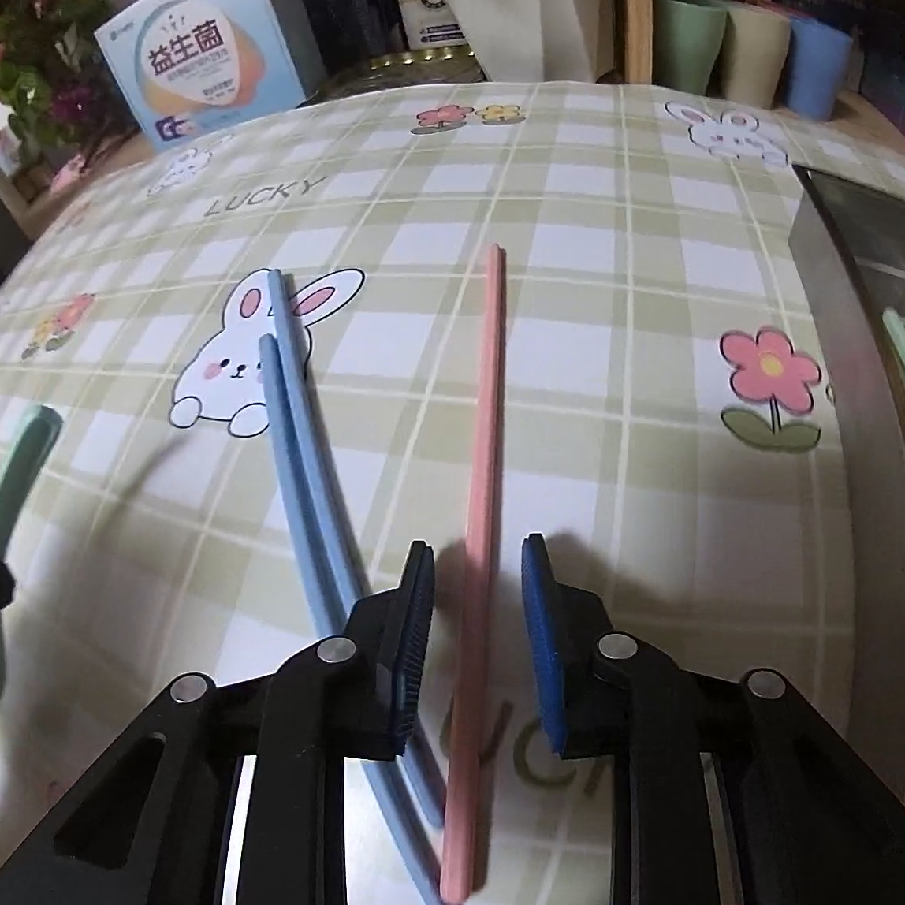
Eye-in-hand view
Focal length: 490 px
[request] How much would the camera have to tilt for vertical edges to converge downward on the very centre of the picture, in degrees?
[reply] roughly 31°
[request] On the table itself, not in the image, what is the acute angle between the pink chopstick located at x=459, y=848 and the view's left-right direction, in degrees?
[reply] roughly 85°
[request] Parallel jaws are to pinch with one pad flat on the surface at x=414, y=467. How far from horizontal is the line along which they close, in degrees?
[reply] roughly 90°
